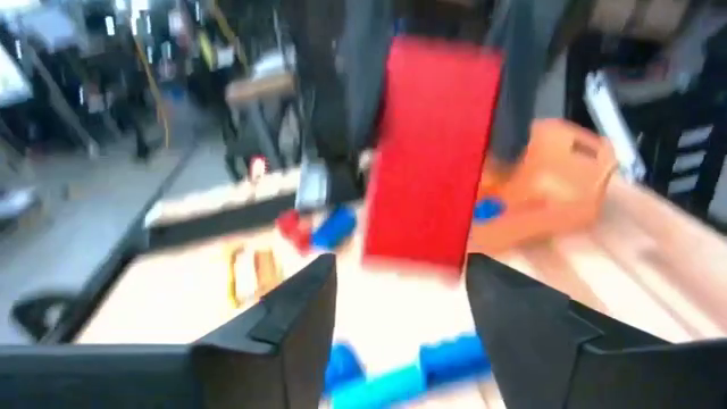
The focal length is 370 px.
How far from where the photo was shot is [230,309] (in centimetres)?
43.4

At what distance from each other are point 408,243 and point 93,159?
6002 millimetres

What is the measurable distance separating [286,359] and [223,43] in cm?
472.7

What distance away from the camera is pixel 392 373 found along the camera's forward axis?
0.298 metres

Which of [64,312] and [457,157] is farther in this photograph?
[64,312]

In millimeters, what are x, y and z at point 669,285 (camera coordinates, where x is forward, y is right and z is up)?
(325, 271, -69)

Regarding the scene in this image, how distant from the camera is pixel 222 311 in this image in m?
0.435

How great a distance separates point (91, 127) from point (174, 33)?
1.613 m

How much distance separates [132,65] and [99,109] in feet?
2.348

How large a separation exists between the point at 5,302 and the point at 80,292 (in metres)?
2.736

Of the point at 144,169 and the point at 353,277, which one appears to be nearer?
the point at 353,277

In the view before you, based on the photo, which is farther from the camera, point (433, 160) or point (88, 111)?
point (88, 111)

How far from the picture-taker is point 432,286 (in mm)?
392

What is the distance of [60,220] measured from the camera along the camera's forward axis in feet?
10.960

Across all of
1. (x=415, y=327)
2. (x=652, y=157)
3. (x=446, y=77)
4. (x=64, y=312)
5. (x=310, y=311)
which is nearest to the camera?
(x=310, y=311)

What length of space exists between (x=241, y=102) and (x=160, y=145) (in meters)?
3.330

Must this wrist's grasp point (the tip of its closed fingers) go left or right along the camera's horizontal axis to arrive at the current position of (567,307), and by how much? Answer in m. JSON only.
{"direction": "right", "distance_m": 0.029}

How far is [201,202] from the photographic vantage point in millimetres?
712

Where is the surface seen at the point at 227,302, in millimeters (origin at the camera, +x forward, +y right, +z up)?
(446, -169, -115)

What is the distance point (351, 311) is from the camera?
1.273 feet

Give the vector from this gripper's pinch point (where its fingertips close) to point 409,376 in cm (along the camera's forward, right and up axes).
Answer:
(18.3, 2.4, -11.5)

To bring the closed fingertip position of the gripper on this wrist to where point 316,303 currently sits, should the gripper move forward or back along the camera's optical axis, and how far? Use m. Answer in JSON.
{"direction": "back", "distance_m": 0.032}

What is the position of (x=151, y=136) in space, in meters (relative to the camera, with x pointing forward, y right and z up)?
(4.522, -2.667, 0.883)

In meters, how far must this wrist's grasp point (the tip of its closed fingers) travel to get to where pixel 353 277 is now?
0.330

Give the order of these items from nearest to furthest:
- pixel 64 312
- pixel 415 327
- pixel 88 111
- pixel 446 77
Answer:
pixel 446 77, pixel 415 327, pixel 64 312, pixel 88 111

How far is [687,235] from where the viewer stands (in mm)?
368

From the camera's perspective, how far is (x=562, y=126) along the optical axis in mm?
478
